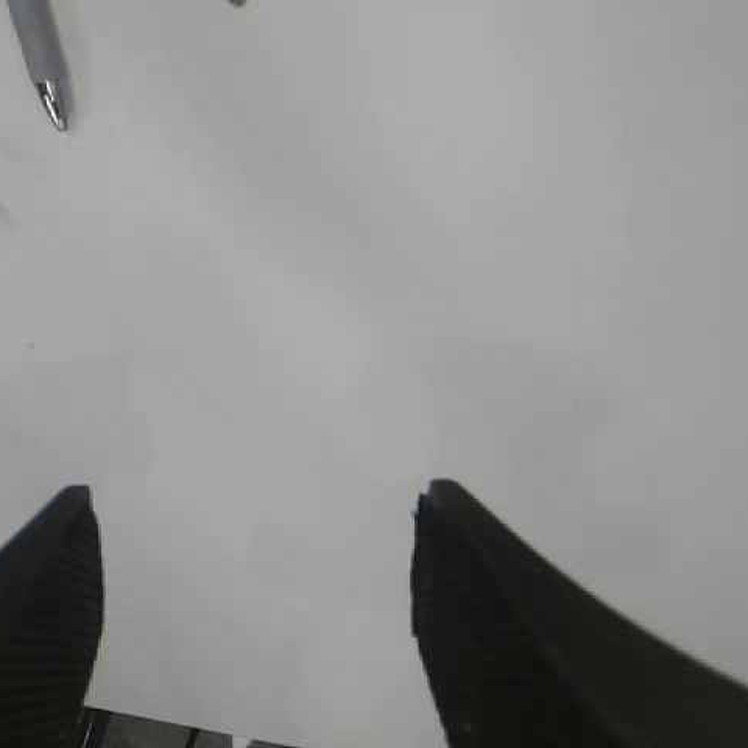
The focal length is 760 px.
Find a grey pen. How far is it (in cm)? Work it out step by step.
Position in the image: (52, 92)
Edge pixels: (27, 68), (63, 56)
Size in pixels = sqrt((63 - 27)^2 + (68 - 56)^2) = 38 px
True size ≈ 1.2 cm
Distance from the camera = focal length * true size / size in pixels = 760 * 1.2 / 38 = 24.0 cm
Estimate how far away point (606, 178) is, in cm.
27.5
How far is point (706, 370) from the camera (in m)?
0.294
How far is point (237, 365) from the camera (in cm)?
28.8
